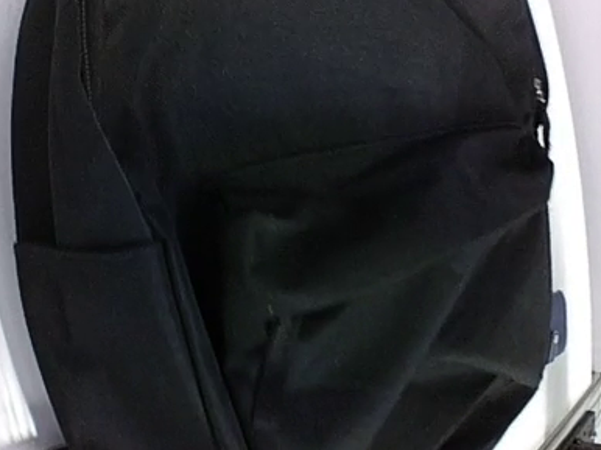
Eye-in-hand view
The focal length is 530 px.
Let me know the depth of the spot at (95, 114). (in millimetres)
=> 163 millimetres
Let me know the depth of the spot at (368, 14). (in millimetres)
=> 236 millimetres
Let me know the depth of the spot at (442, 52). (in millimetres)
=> 269 millimetres
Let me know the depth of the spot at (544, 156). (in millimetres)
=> 315 millimetres
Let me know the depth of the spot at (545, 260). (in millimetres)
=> 327 millimetres
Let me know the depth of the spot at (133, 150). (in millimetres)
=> 175 millimetres
